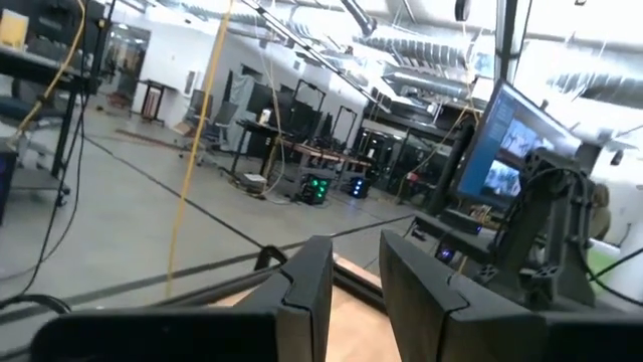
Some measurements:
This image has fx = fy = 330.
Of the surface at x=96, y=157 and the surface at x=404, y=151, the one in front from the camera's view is the surface at x=96, y=157.
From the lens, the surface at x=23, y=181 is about eight feet away.
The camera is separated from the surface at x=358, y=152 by twenty feet.
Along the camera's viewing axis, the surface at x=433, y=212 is four feet out.
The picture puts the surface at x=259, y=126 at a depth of seventeen feet.
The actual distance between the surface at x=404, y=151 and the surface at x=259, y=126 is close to nine feet.
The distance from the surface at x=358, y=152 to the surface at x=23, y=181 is sixteen feet.
